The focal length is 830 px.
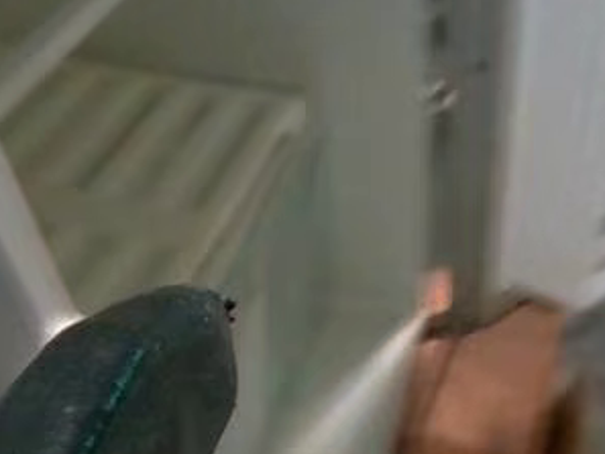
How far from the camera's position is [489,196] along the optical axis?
2.062ft

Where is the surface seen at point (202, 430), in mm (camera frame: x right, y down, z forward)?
(-11, 23, 93)

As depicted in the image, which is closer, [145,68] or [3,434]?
[3,434]

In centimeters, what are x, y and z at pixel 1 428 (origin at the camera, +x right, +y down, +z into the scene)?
(-2.3, 1.6, 6.9)

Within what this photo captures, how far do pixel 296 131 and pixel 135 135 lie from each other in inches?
4.05

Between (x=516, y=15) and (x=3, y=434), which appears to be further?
(x=516, y=15)

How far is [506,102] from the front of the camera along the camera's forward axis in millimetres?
572

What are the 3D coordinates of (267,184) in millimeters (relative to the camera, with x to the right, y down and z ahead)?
(-20, -27, 542)

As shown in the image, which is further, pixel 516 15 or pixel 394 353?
pixel 394 353

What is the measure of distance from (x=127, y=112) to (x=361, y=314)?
27.6cm

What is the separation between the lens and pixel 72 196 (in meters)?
0.515

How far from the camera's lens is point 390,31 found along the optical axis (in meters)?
0.541

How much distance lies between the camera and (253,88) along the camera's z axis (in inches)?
23.33

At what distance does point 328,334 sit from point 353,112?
21.7 centimetres

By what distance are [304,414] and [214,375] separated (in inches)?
22.98

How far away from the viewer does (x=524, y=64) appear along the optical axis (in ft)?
1.837

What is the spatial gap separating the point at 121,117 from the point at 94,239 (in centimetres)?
11.6

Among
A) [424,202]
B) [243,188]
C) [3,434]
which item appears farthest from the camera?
[424,202]

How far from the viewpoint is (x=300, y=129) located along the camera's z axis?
58.1 cm

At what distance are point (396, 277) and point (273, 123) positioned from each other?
199 millimetres

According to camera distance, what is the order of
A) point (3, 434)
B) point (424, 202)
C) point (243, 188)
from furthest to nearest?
point (424, 202) → point (243, 188) → point (3, 434)

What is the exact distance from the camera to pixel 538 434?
745 millimetres

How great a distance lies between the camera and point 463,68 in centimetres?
55.9
